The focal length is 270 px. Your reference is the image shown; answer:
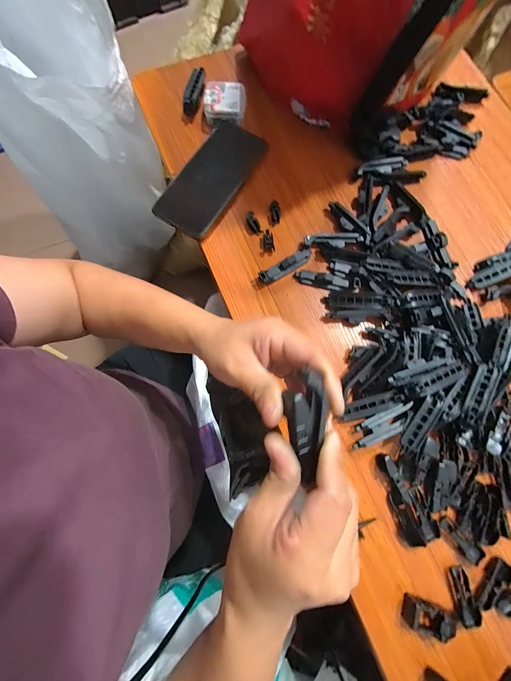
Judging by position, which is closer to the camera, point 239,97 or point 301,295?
point 301,295

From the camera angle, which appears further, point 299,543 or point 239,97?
point 239,97

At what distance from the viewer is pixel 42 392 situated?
18.1 cm

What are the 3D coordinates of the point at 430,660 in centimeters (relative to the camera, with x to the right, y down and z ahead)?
(16.6, 30.2, 25.7)

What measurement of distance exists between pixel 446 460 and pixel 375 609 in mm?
159

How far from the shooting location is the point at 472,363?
0.294m

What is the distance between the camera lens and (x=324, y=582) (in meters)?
0.131

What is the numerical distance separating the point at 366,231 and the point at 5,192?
1.441 meters

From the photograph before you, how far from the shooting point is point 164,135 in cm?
38.6

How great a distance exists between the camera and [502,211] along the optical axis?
0.379 meters

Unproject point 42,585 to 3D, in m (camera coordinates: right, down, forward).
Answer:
(-0.115, 0.132, 0.147)

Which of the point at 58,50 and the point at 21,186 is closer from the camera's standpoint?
the point at 58,50

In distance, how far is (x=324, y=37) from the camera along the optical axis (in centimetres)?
29.2

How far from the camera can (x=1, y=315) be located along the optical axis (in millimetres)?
190

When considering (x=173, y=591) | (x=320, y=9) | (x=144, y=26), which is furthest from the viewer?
(x=144, y=26)

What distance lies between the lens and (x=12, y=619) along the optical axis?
133mm

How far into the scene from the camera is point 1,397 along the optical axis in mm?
162

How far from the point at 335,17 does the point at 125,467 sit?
0.464m

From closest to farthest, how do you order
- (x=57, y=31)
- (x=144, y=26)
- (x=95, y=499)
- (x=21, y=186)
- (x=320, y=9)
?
(x=95, y=499) < (x=320, y=9) < (x=57, y=31) < (x=21, y=186) < (x=144, y=26)

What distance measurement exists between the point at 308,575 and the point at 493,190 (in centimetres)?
51.3

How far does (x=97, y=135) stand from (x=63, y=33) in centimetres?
22.8

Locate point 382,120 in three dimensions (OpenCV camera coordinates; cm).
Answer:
(17.5, -30.4, 37.5)

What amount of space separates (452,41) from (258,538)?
1.730 feet
